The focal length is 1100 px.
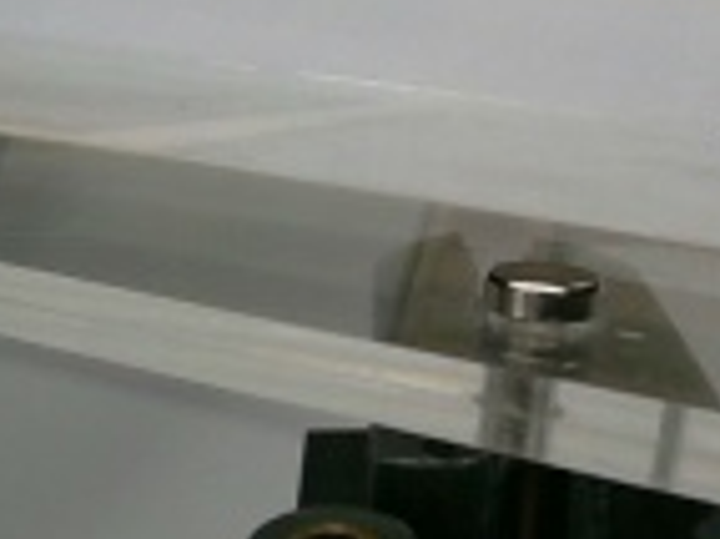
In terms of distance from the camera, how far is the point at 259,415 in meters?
0.238

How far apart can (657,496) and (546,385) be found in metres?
0.011

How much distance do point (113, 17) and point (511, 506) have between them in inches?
13.59

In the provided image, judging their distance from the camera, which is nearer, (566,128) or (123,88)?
(566,128)

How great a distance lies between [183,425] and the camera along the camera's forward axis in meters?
0.238

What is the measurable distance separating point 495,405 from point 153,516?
0.157m

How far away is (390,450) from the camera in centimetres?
8.2

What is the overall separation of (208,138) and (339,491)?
0.239 meters

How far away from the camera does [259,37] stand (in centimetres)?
36.8

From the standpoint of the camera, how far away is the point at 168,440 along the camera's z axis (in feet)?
0.772

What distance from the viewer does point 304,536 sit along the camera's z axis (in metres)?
0.073

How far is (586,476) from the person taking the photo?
7.7cm

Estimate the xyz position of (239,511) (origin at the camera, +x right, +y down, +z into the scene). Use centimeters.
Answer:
(-2.4, 4.8, 21.9)

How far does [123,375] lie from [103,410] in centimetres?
1.1

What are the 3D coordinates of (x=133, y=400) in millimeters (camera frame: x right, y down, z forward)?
(-50, 29, 245)

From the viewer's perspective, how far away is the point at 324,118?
31.8 cm

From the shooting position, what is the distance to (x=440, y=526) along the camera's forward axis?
79mm

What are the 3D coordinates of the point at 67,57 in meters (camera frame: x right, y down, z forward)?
(-0.097, -0.070, 0.370)

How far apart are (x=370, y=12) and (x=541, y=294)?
301 millimetres
